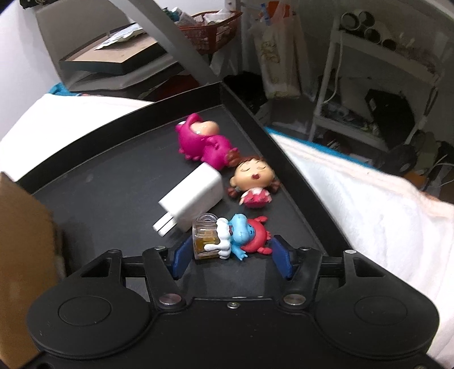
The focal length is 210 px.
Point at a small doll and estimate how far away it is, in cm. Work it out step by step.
Location: (254, 176)
Opposite edges: (244, 204), (265, 162)
Apparent size = sqrt((265 - 244)^2 + (204 - 162)^2) = 47 px
Real size ≈ 3.7 cm
Depth = focal length * real size / apparent size = 210 * 3.7 / 47 = 16.5 cm
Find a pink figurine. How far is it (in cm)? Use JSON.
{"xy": [201, 142], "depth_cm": 18.2}
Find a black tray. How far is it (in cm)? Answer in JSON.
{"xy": [103, 199], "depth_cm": 18.3}
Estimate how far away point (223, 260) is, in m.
0.149
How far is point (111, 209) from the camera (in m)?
0.177
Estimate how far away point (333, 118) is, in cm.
49.6
